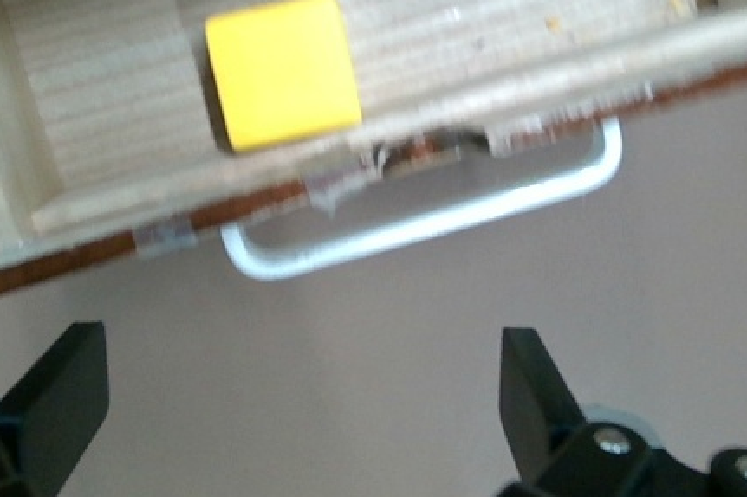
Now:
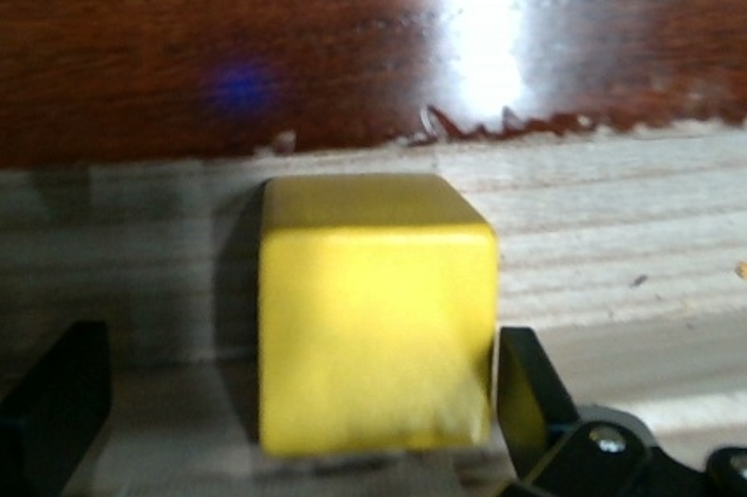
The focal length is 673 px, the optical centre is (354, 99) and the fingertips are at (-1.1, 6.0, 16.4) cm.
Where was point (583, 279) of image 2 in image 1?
[441, 50]
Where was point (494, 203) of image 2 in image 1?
[368, 11]
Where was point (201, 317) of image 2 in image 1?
[200, 115]
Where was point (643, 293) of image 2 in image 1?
[486, 53]
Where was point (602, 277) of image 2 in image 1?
[453, 46]
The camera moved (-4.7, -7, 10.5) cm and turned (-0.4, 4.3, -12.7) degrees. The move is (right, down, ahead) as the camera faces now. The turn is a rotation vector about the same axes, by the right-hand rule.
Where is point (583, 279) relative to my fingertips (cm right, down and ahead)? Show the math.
In image 1: (441, 50)
Lens distortion: small
With the camera's turn undone = (441, 50) rotated by (0.4, -4.3, 12.7) degrees = (400, 60)
Shift in y = 60 - 279 = -219 px
Pixels from centre = 60 - 99 = -39 px
Depth = (focal length · move down - pixels from centre · move ahead) / shift = (673 · (-7) - (-39) · 10.5) / (-219) = (-4711 - (-409.5)) / (-219) = -4301.5 / (-219) = 19.6 cm
Right of the camera = (x - centre x) · depth / focal length = (583 - 354) · 19.6 / 673 = 6.7 cm
Down from the camera = (y - centre y) · depth / focal length = (279 - 99) · 19.6 / 673 = 5.2 cm
Offset = (right, down, depth) - fingertips = (6.7, 5.2, 19.6) - (-1.1, 6.0, 16.4) = (7.8, -0.8, 3.2) cm
Is that point where the fingertips would close? no
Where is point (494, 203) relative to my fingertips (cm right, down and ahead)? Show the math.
In image 1: (368, 11)
Lens distortion: small
With the camera's turn undone = (368, 11) rotated by (0.4, -4.3, 12.7) degrees = (337, 6)
Shift in y = 6 - 203 = -197 px
Pixels from centre = 6 - 99 = -93 px
Depth = (focal length · move down - pixels from centre · move ahead) / shift = (673 · (-7) - (-93) · 10.5) / (-197) = (-4711 - (-976.5)) / (-197) = -3734.5 / (-197) = 19.0 cm
Right of the camera = (x - centre x) · depth / focal length = (494 - 354) · 19.0 / 673 = 4.0 cm
Down from the camera = (y - centre y) · depth / focal length = (203 - 99) · 19.0 / 673 = 2.9 cm
Offset = (right, down, depth) - fingertips = (4.0, 2.9, 19.0) - (-1.1, 6.0, 16.4) = (5.1, -3.1, 2.6) cm
Is that point where the fingertips would close? no
